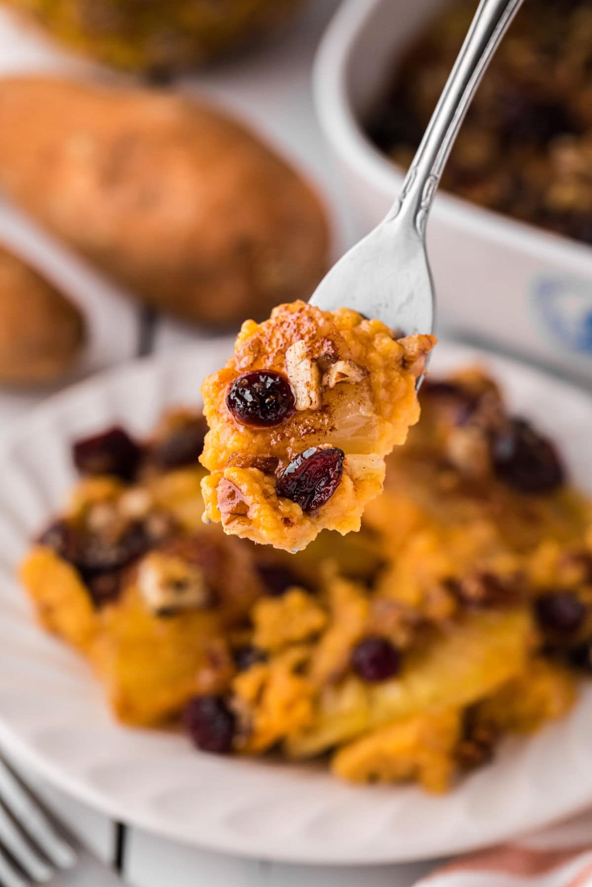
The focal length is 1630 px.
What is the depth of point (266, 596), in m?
0.330
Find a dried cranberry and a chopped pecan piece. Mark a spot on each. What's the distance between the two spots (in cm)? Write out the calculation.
Dried cranberry: pixel (525, 459), depth: about 35.1 cm
Chopped pecan piece: pixel (171, 584), depth: about 32.1 cm
Gap across the image: about 7.8 cm
Depth gap = 35.1 - 32.1 = 3.0 cm
Total distance = sqrt(gap across the image^2 + depth gap^2) = sqrt(7.8^2 + 3.0^2) = 8.4 cm
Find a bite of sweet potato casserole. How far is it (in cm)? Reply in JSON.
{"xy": [306, 422], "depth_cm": 24.7}
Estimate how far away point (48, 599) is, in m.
0.335
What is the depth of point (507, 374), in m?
0.387
